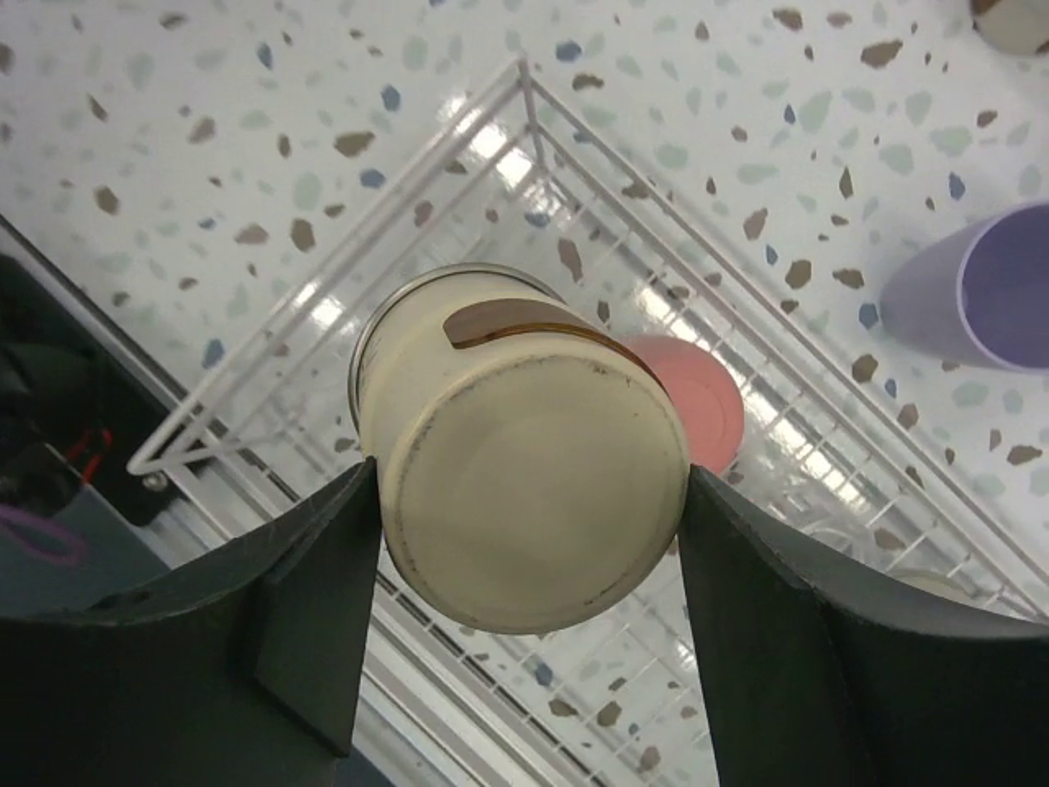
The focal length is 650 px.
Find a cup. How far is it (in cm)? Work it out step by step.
Location: (959, 327)
Endpoints: (964, 228), (964, 363)
Apparent span = 363 - 228 = 135 px
Real span ≈ 6.4 cm
Depth = focal length × real span / apparent span = 650 × 6.4 / 135 = 30.8 cm
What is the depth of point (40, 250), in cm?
42.8
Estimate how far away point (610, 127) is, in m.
0.397
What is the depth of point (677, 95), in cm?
39.3
